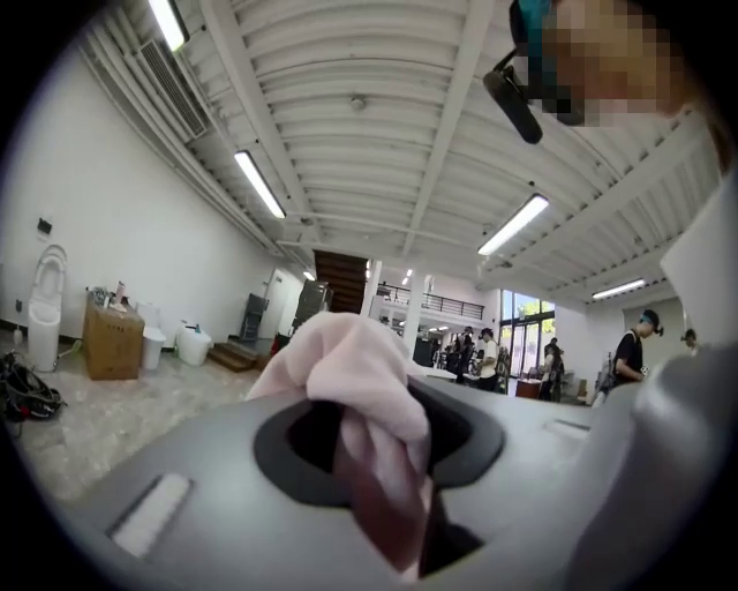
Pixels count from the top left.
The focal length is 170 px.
Operator: What's the camera's distance to pixel [305, 254]?
A) 1.33 m
B) 2.35 m
C) 4.17 m
Robot: C)
Operator: Estimate depth: pixel [482, 237].
A) 1.05 m
B) 5.07 m
C) 2.30 m
Robot: C)
Operator: Is the gap between the camera and pixel [398, 221] smaller than 5 m?
A) Yes
B) No
Robot: A)
Operator: Pixel [250, 376]: more than 4 m from the lens or not?
A) Yes
B) No
Robot: B)
Operator: What distance is pixel [367, 212] from the camera at?
A) 2.45 m
B) 5.08 m
C) 3.52 m
D) 7.31 m
Robot: A)
Operator: Is the distance from the camera to pixel [482, 212] greater than the distance to pixel [349, 307]?
A) No
B) Yes
Robot: A)
Operator: Not the pixel distance, the real one: how far is pixel [250, 376] from pixel [398, 221]?
A) 3.46 m
B) 1.07 m
C) 1.93 m
Robot: A)
